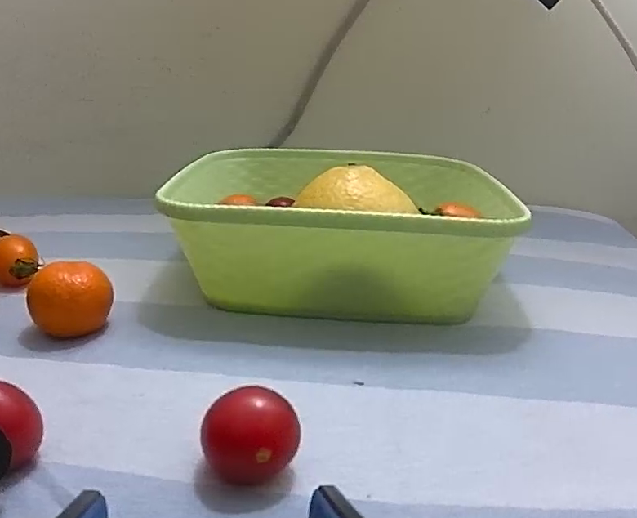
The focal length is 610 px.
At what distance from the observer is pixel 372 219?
0.24 meters

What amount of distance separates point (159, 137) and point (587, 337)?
1.279 ft

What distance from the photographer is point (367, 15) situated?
1.570 ft

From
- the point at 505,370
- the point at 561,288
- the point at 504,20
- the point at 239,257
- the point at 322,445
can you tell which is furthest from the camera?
the point at 504,20

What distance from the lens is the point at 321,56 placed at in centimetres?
49.1

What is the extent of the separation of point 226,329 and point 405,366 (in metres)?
0.08

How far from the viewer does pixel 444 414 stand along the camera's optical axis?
0.676ft

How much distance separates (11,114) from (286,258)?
390 millimetres

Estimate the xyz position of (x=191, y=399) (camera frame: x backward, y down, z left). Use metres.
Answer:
(-0.208, 0.049, 0.045)

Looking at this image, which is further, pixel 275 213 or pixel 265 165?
pixel 265 165

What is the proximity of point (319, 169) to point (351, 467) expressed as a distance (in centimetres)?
25.8

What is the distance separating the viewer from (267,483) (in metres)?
0.17

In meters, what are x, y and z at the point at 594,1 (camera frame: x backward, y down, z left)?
(-0.341, -0.171, -0.183)

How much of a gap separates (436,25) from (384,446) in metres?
0.40

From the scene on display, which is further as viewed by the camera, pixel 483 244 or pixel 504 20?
pixel 504 20

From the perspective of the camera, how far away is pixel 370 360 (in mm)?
240

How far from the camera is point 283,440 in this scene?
0.17m

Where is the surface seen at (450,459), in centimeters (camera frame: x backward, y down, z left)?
(-18.2, 6.2, -4.3)

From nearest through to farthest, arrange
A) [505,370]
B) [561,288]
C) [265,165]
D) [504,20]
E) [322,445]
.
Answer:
[322,445] → [505,370] → [561,288] → [265,165] → [504,20]

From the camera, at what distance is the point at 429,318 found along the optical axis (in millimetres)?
275

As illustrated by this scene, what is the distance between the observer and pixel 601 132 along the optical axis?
504 mm

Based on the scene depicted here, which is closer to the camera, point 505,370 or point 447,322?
point 505,370

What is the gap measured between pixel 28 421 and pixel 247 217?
11.9 cm
